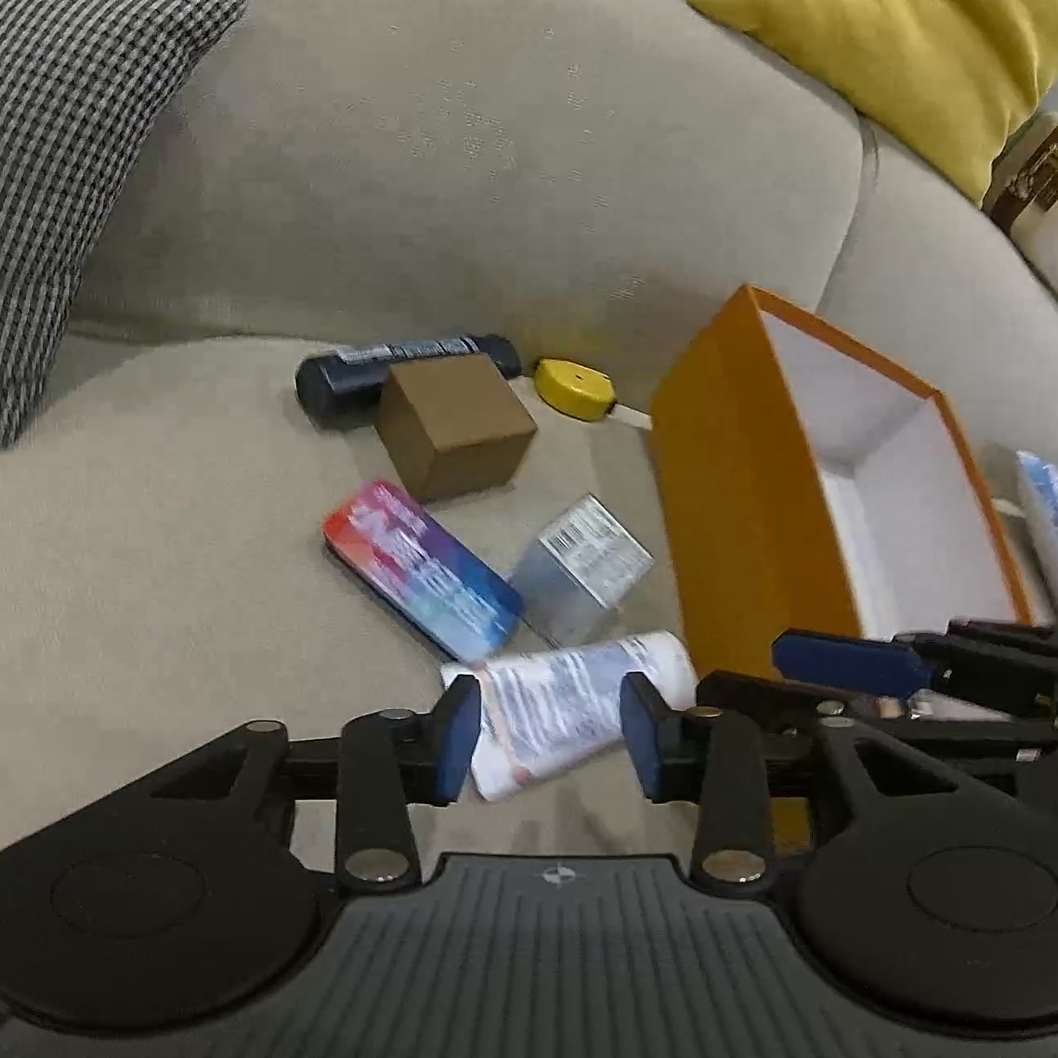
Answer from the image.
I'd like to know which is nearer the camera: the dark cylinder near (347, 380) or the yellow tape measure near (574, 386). The dark cylinder
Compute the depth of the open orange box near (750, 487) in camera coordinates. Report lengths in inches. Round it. 11 inches
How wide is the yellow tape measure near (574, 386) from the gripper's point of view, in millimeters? 56 millimeters
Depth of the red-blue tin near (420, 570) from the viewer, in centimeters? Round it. 26 centimeters
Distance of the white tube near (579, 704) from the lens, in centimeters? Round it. 25 centimeters
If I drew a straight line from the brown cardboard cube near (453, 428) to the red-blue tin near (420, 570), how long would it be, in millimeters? 66 millimeters
